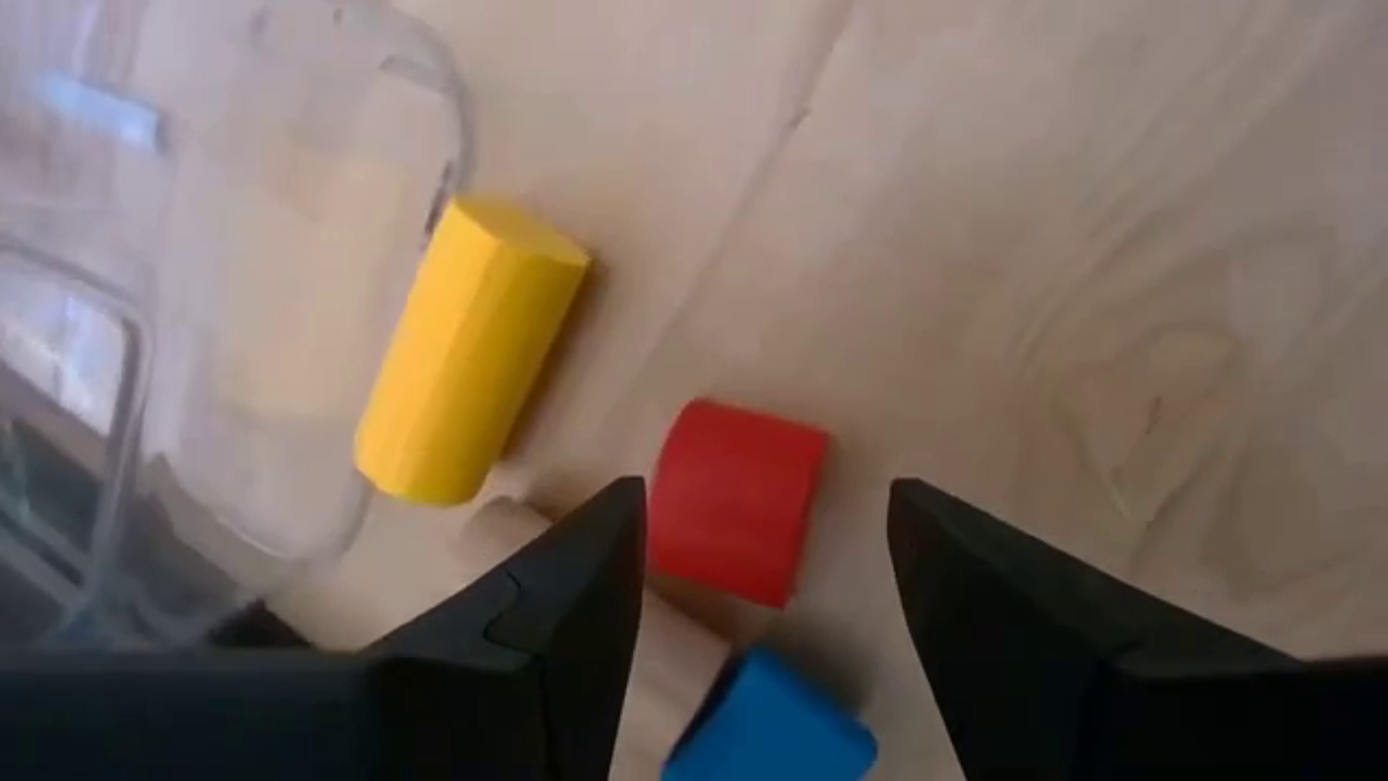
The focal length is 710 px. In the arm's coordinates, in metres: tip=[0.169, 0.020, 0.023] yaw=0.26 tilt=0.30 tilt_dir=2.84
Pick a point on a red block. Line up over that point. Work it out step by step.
Red block: pixel (738, 500)
Where the gripper would land: (782, 485)
Offset right in the image ≈ -0.008 m
Offset up in the image ≈ -0.003 m
Image right, in the arm's axes = (cos(yaw), sin(yaw)) = (cos(0.26), sin(0.26)) = (0.966, 0.257)
Image up, in the arm's axes = (-sin(yaw), cos(yaw)) = (-0.257, 0.966)
Move = offset right · image right + offset up · image up = -0.008 · (0.966, 0.257) + (-0.003) · (-0.257, 0.966) = (-0.007, -0.005) m
Target = tip + move = (0.169, 0.020) + (-0.007, -0.005) = (0.162, 0.015) m
Length of the move = √((-0.007)² + (-0.005)²) = 0.009 m
Lined up before the move (within 0.02 m)? 0.009 < 0.02, so yes
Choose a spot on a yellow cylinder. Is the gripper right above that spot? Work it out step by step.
Yellow cylinder: pixel (469, 348)
Where the gripper would land: (782, 485)
Offset right in the image ≈ -0.059 m
Offset up in the image ≈ 0.024 m
Image right, in the arm's axes = (cos(yaw), sin(yaw)) = (cos(0.26), sin(0.26)) = (0.966, 0.257)
Image up, in the arm's axes = (-sin(yaw), cos(yaw)) = (-0.257, 0.966)
Move = offset right · image right + offset up · image up = -0.059 · (0.966, 0.257) + 0.024 · (-0.257, 0.966) = (-0.063, 0.008) m
Target = tip + move = (0.169, 0.020) + (-0.063, 0.008) = (0.106, 0.028) m
Length of the move = √((-0.063)² + 0.008²) = 0.064 m
Lined up (within 0.02 m)? 0.064 ≥ 0.02, so no
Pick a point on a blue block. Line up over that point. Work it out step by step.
Blue block: pixel (764, 727)
Where the gripper would land: (782, 485)
Offset right in the image ≈ -0.003 m
Offset up in the image ≈ -0.049 m
Image right, in the arm's axes = (cos(yaw), sin(yaw)) = (cos(0.26), sin(0.26)) = (0.966, 0.257)
Image up, in the arm's axes = (-sin(yaw), cos(yaw)) = (-0.257, 0.966)
Move = offset right · image right + offset up · image up = -0.003 · (0.966, 0.257) + (-0.049) · (-0.257, 0.966) = (0.010, -0.048) m
Target = tip + move = (0.169, 0.020) + (0.010, -0.048) = (0.179, -0.028) m
Length of the move = √(0.010² + (-0.048)²) = 0.049 m
Lined up before the move (within 0.02 m)? 0.049 ≥ 0.02, so no
